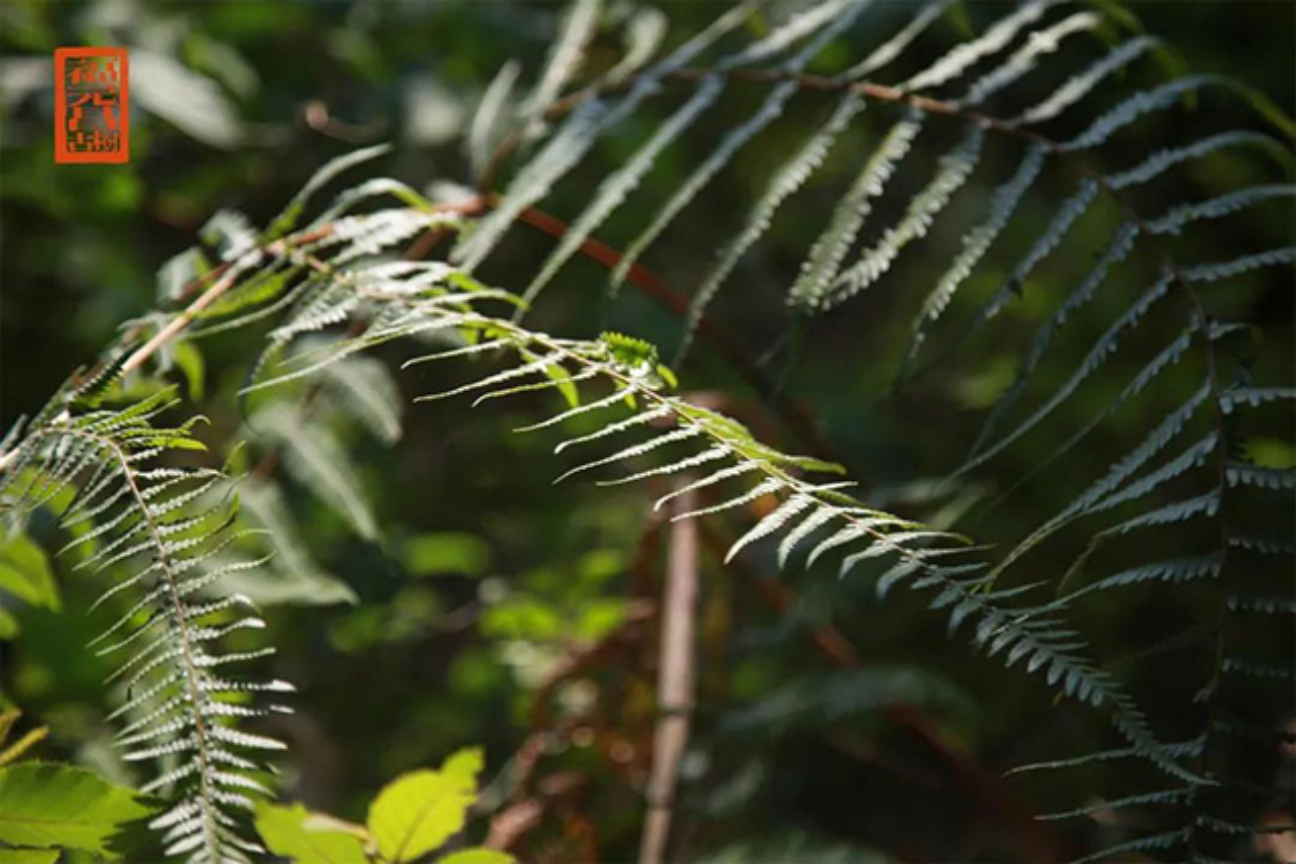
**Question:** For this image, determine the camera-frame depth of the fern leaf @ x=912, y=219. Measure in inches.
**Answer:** 36.3 inches.

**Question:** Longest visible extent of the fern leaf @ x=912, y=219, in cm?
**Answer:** 10.0 centimetres.

